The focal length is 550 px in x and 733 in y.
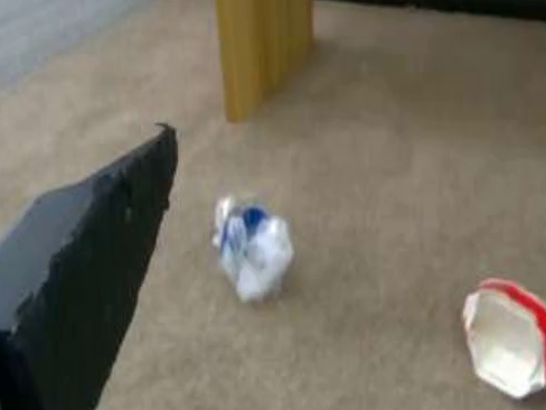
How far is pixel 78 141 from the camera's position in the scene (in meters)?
1.091

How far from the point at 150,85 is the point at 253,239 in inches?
26.03

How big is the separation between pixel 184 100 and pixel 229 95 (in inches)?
6.36

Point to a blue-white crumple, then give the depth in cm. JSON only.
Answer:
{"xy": [252, 251], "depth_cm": 69.8}

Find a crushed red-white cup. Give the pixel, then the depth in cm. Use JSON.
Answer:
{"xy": [524, 338], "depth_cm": 54.5}

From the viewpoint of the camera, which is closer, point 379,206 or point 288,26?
point 379,206

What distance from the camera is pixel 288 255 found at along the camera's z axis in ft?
2.242

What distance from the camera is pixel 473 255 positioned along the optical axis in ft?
2.356

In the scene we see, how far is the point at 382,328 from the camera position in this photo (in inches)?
25.60

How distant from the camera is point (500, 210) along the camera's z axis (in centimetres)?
78.4

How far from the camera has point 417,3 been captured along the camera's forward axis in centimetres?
151.0

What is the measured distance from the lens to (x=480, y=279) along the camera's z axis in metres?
0.684

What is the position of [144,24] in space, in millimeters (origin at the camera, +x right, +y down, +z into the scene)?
(-361, -390, 1600)

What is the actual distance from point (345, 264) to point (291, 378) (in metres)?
0.166

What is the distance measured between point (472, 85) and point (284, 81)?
41.3 centimetres

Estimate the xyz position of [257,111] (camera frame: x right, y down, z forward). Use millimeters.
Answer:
(-29, -144, 1120)

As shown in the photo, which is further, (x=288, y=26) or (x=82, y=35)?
(x=82, y=35)

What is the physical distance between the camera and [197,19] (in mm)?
1599

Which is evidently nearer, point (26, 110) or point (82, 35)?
point (26, 110)
